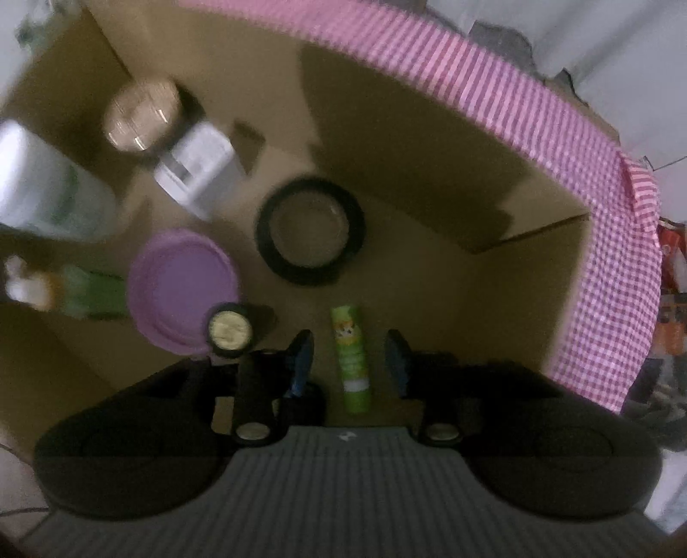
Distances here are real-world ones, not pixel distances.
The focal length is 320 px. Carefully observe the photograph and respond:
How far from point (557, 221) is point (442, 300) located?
0.302 feet

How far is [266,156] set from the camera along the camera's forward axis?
0.188m

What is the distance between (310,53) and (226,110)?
0.090m

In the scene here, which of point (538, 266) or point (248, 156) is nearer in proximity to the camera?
point (538, 266)

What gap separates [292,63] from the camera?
0.114m

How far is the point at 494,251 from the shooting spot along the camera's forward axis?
17.2 cm

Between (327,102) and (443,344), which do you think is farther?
(443,344)

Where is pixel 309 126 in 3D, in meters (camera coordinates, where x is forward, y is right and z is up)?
(0.154, -0.021, 0.072)

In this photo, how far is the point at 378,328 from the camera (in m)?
0.184

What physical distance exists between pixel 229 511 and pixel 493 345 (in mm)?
125

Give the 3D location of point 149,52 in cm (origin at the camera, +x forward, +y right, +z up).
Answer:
(13.6, -12.5, 13.3)

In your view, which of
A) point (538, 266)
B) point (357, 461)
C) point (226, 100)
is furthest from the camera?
point (226, 100)

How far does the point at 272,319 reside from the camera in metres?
0.178

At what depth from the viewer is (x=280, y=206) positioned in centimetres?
17.9

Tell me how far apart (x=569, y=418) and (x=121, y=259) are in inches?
9.10

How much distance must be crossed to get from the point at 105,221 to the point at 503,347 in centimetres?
24.3

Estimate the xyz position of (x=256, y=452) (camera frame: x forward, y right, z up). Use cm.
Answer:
(5.1, -1.8, -3.5)

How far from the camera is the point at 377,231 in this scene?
19.0 cm

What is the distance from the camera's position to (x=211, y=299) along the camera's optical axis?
17.1cm

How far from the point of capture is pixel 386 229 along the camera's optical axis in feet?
0.625

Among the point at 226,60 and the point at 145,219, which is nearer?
the point at 226,60

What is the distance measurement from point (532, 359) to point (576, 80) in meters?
1.331

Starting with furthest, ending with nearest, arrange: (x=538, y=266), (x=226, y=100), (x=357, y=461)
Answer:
(x=226, y=100)
(x=538, y=266)
(x=357, y=461)
